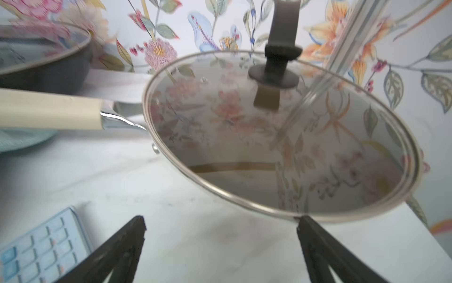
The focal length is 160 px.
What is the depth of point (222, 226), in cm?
17.4
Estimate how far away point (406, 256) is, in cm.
16.9
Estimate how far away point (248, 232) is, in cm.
17.1
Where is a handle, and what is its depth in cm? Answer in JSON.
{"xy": [69, 114], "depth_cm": 13.8}
